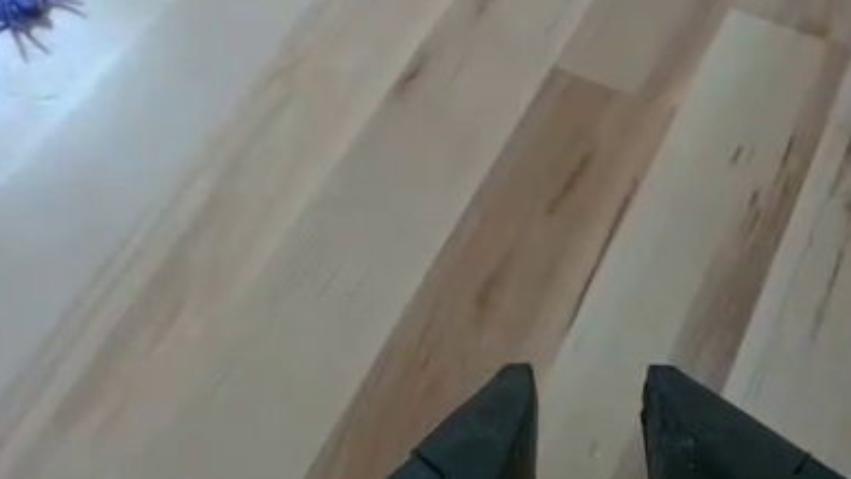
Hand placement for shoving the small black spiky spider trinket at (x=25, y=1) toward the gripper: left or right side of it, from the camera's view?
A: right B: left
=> B
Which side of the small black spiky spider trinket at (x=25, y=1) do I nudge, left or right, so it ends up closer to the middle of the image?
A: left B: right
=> A
